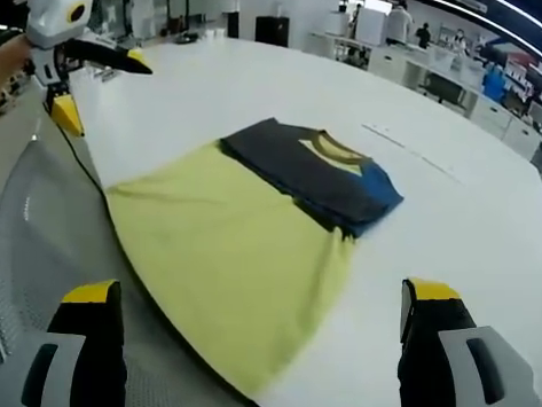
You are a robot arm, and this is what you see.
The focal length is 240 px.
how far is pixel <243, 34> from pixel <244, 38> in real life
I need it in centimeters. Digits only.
5.7
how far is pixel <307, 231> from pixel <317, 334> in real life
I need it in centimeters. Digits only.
14.3
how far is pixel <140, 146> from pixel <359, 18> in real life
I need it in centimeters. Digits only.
251.5
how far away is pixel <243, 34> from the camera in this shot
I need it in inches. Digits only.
110.7
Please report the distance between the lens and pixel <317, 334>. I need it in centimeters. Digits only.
23.1
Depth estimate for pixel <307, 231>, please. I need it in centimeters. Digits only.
33.0
